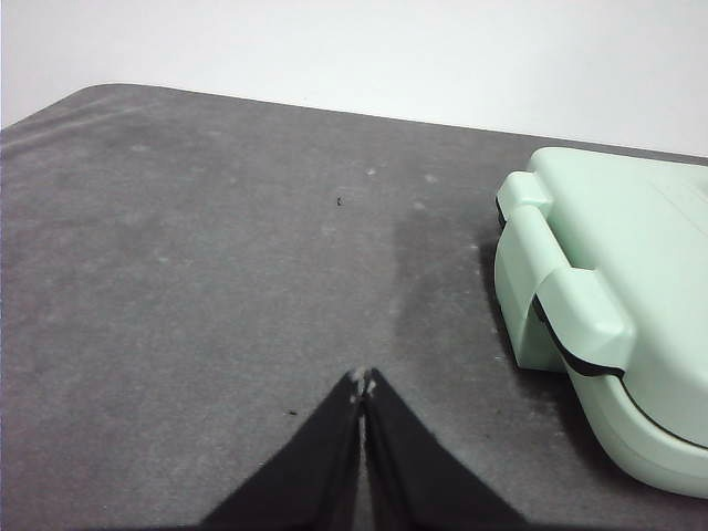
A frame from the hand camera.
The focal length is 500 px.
Along the camera's viewing axis, the surface at 33,239 is 35.2 cm out.
Along the camera's viewing axis, the surface at 73,325 is 28.7 cm out.
Along the camera's viewing axis, the surface at 556,465 is 24.6 cm out.
Along the camera's viewing axis, the surface at 352,74 is 66.3 cm out.
